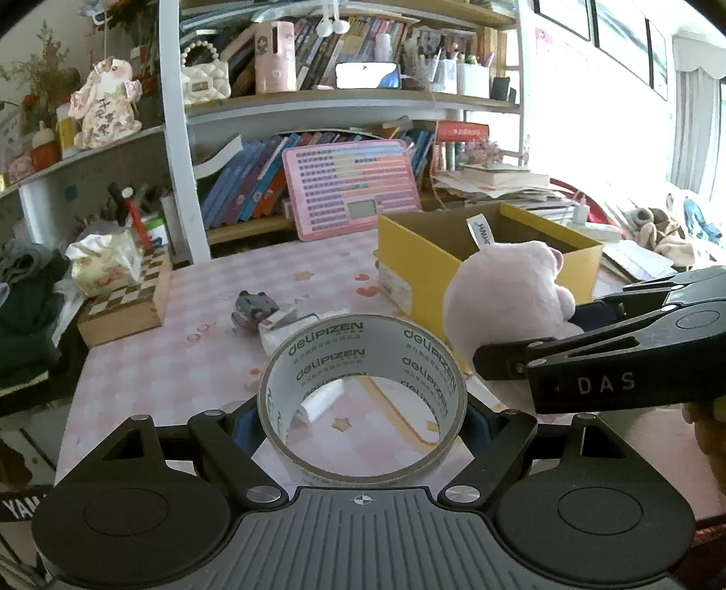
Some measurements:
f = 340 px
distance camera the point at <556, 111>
1236 millimeters.
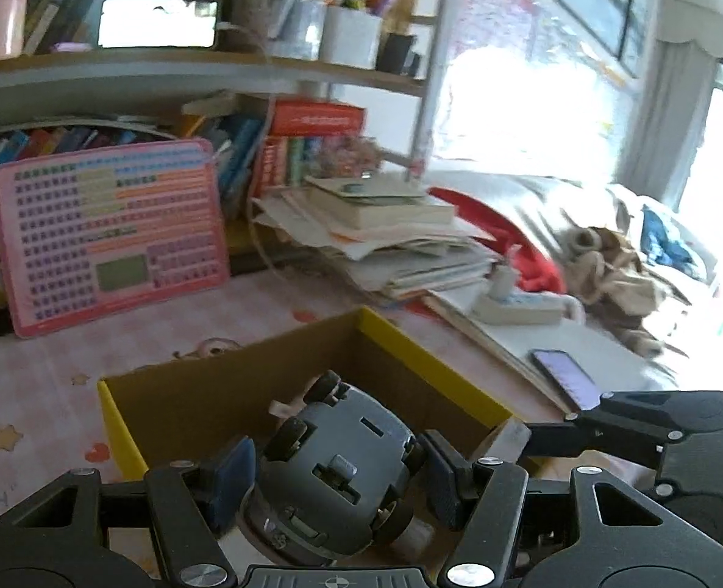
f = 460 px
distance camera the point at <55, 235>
464 millimeters.
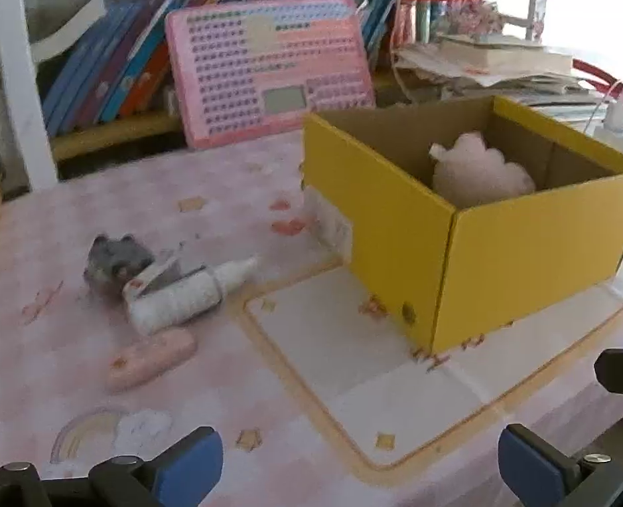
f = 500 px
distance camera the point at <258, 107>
723 millimeters.
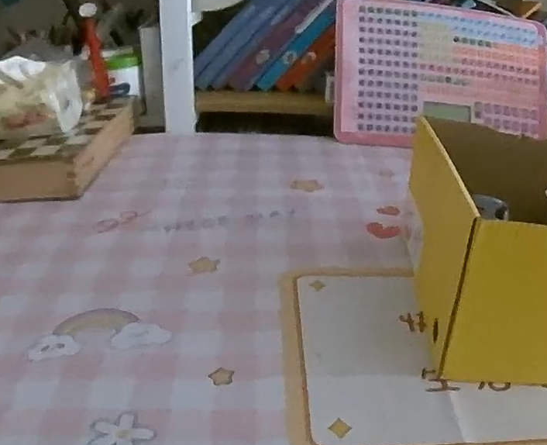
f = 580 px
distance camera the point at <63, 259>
496 millimeters.
